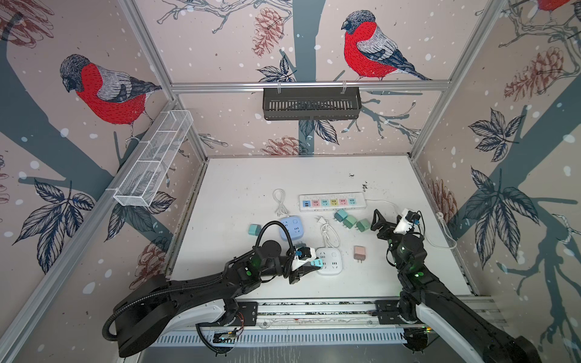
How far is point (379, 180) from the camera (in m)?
1.120
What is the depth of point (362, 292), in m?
0.795
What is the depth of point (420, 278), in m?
0.623
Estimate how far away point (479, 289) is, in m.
0.838
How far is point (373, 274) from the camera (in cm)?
84.0
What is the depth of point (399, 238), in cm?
71.2
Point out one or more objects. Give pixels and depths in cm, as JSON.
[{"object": "white multicolour power strip", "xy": [333, 202], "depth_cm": 100.6}, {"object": "dark teal charger plug", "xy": [341, 214], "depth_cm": 96.9}, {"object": "white cable of blue cube", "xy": [279, 194], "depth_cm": 106.5}, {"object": "aluminium front rail", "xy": [296, 314], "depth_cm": 76.1}]
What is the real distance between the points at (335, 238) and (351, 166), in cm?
43.3
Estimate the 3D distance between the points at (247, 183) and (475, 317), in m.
0.949
